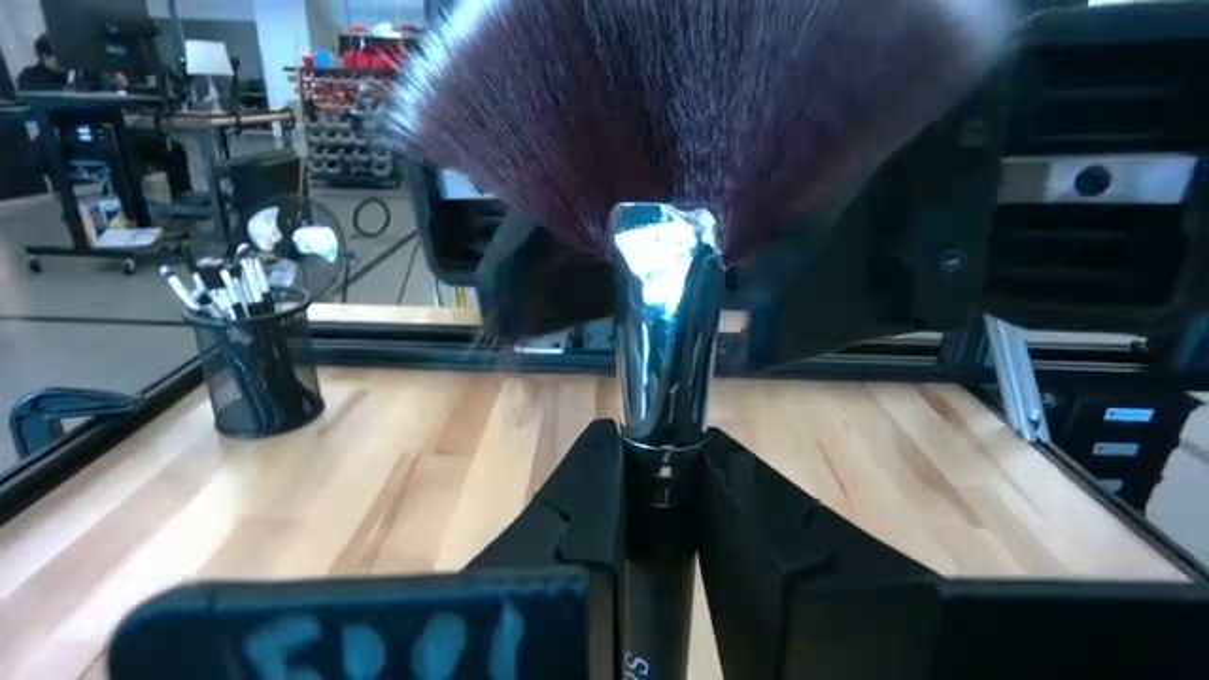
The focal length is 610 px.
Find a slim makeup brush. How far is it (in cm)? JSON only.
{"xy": [665, 121], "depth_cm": 8.7}
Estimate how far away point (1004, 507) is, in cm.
41.5
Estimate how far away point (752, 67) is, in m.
0.083
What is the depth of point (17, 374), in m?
2.231
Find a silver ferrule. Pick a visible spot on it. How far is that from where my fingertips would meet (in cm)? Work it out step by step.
Where the fingertips would meet: at (666, 452), depth ≈ 11.0 cm
Silver ferrule: at (669, 274), depth ≈ 8.5 cm
Forward = object depth - fingertip depth = 8.5 - 11.0 = -2.5 cm
Right of the fingertips ≈ -0.2 cm
Down from the fingertips ≈ -2.9 cm
Total distance = sqrt(forward^2 + right^2 + down^2) = sqrt((-2.5)^2 + (-0.2)^2 + (-2.9)^2) = 3.8 cm
